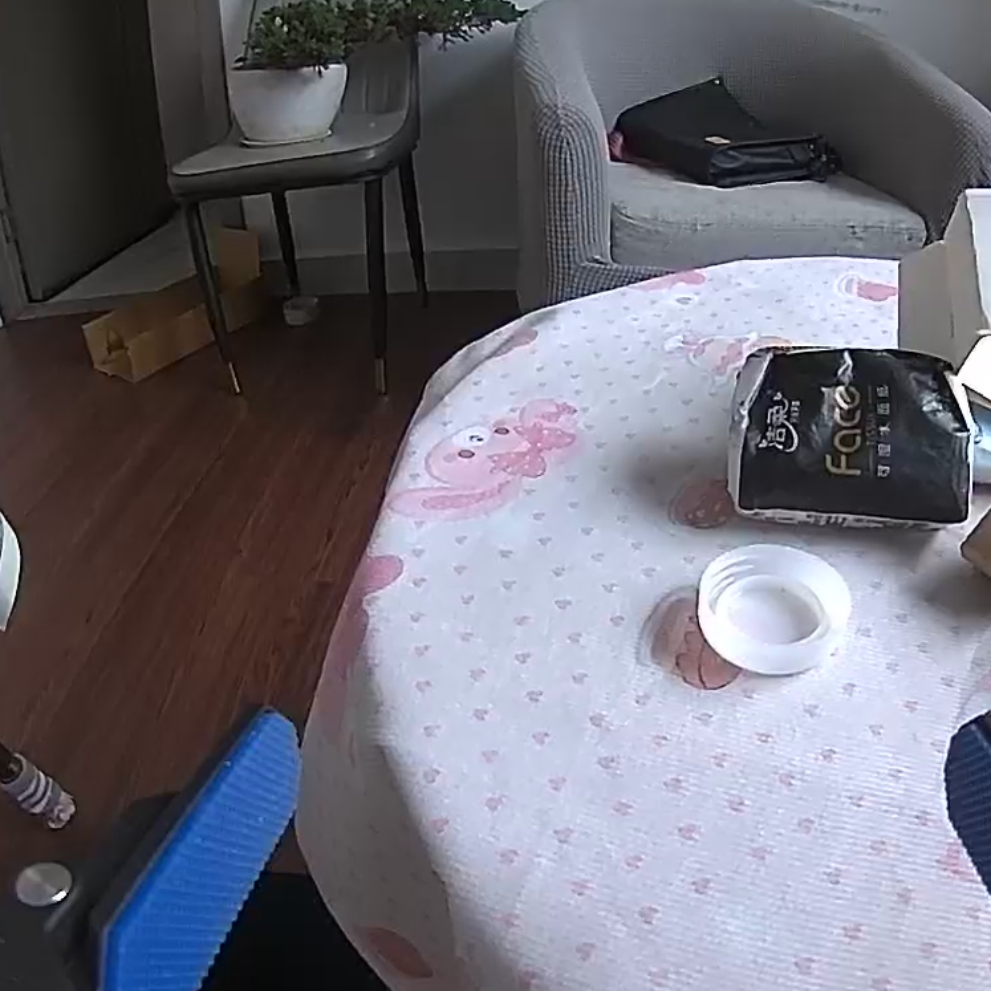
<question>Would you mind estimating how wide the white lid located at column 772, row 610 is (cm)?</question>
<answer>4.1 cm</answer>
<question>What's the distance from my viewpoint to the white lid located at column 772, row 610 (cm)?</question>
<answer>21.0 cm</answer>
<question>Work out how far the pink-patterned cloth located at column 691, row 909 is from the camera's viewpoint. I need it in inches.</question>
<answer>5.8 in</answer>
